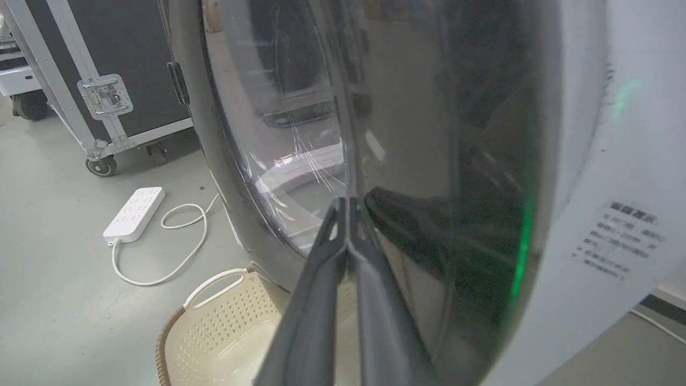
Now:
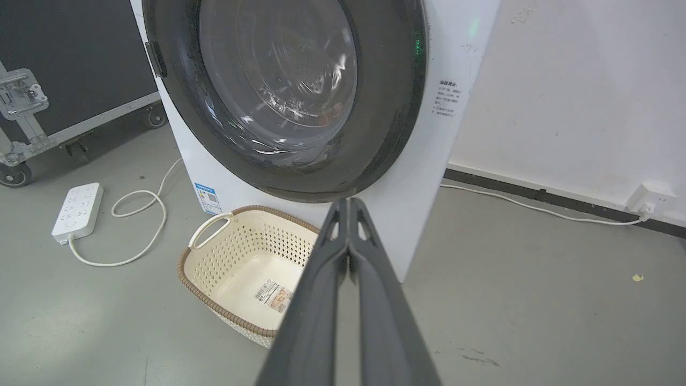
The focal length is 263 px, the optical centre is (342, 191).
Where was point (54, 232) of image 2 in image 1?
[105, 233]
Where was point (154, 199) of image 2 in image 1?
[201, 216]
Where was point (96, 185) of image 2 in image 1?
[159, 190]
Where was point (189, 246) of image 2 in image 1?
[184, 306]
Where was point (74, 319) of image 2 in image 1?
[82, 337]
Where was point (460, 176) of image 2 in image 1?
hidden
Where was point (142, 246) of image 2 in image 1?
[170, 269]
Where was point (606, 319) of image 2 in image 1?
out of view
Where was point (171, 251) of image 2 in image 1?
[192, 284]
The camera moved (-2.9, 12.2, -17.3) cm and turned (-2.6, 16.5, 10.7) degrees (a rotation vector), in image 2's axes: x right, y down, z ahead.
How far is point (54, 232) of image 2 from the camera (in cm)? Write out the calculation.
Match in image 1: (105, 233)
Lens distortion: too large to triangulate
Depth ≈ 69.7 cm
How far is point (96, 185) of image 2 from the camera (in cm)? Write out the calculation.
Match in image 1: (159, 190)
Lens distortion: too large to triangulate
Depth ≈ 86.6 cm
